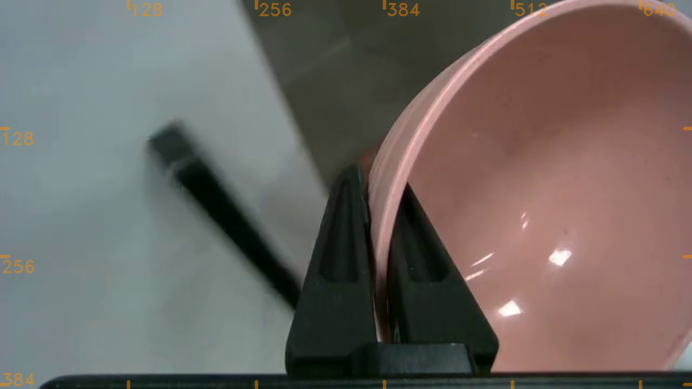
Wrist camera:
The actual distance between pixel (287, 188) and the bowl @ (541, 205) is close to 12 centimetres.
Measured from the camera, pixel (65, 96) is 9 centimetres away.
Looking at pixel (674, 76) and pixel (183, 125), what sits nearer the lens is pixel (183, 125).
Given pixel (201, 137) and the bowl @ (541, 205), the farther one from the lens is the bowl @ (541, 205).
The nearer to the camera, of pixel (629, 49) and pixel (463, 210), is pixel (629, 49).
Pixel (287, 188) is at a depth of 15 centimetres.
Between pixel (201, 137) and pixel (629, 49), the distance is 15 centimetres.
